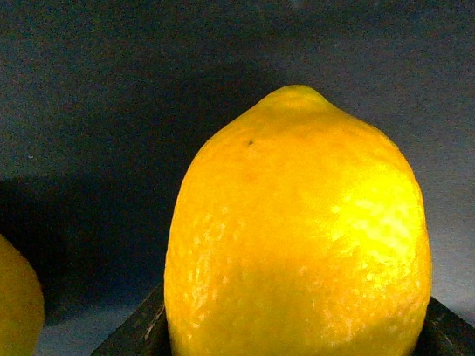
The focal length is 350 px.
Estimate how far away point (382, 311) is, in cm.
6.4
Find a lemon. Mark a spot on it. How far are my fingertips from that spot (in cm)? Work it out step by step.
Where the fingertips would meet: at (282, 284), depth ≈ 10.0 cm
Lemon: at (298, 255), depth ≈ 6.1 cm
Ahead = object depth - fingertip depth = 6.1 - 10.0 = -3.9 cm
Right of the fingertips ≈ 0.0 cm
Down from the fingertips ≈ -1.4 cm
Straight-line distance = sqrt(ahead^2 + right^2 + down^2) = sqrt((-3.9)^2 + 0.0^2 + (-1.4)^2) = 4.1 cm
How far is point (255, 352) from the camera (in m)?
0.06
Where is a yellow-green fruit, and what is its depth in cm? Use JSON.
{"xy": [3, 315], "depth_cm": 9.5}
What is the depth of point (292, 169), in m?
0.06
